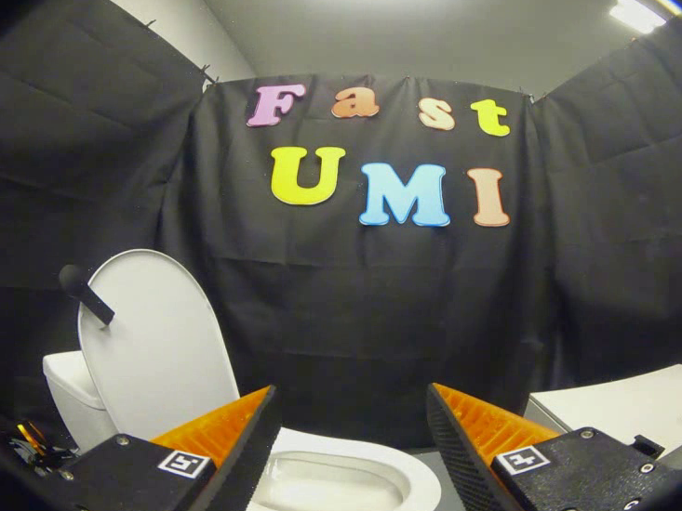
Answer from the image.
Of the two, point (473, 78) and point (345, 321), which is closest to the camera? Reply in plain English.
I'd say point (345, 321).
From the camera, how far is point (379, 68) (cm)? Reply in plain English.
Depth: 216 cm.
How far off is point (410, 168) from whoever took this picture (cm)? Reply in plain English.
Depth: 119 cm.
